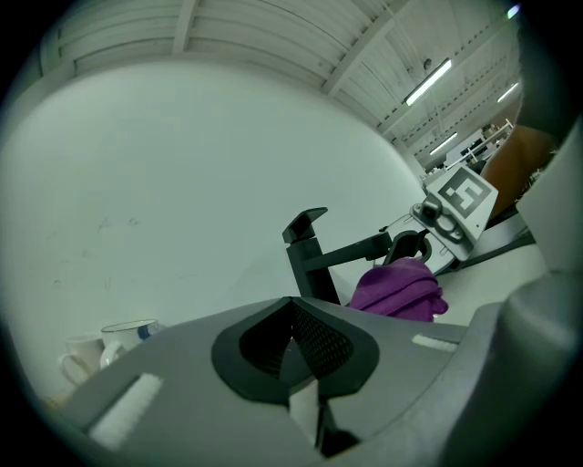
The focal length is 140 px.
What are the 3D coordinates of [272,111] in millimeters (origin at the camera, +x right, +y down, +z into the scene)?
(-83, -526, 485)

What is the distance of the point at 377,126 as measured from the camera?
3193 mm

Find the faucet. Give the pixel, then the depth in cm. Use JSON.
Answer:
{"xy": [311, 256], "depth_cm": 19.8}

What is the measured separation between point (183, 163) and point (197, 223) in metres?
0.15

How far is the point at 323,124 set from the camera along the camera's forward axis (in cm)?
68.5

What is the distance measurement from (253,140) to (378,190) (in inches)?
25.05

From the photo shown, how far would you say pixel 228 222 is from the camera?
237mm

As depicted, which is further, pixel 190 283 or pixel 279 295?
pixel 279 295

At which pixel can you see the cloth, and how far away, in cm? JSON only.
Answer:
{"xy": [398, 291], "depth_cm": 10.7}

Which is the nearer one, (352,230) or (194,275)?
(194,275)

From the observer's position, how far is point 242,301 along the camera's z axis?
0.650 ft

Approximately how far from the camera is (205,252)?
20.0 centimetres

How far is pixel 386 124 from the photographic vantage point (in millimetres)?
2994

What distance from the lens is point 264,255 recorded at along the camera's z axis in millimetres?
245

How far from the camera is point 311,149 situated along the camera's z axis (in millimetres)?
474

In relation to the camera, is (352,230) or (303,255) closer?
(303,255)

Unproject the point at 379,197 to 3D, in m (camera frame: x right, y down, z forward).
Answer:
(0.431, -0.170, 0.599)

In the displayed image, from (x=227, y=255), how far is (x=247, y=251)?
35 millimetres

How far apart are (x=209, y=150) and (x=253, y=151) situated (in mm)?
116
